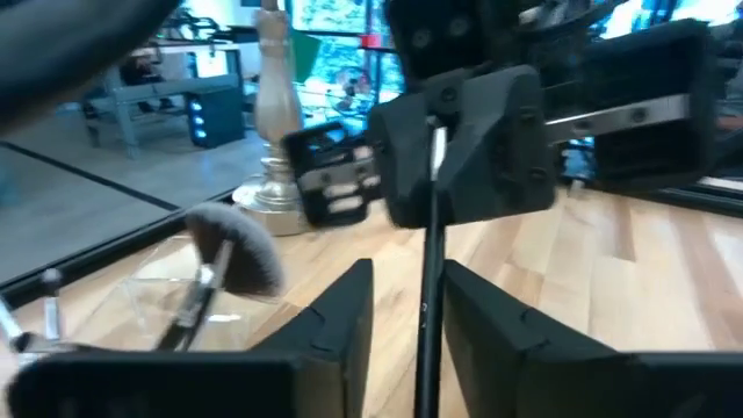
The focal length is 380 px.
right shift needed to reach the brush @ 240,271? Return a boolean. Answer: False
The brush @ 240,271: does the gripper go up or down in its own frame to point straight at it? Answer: Down
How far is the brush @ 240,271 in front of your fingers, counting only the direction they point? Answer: 88 mm
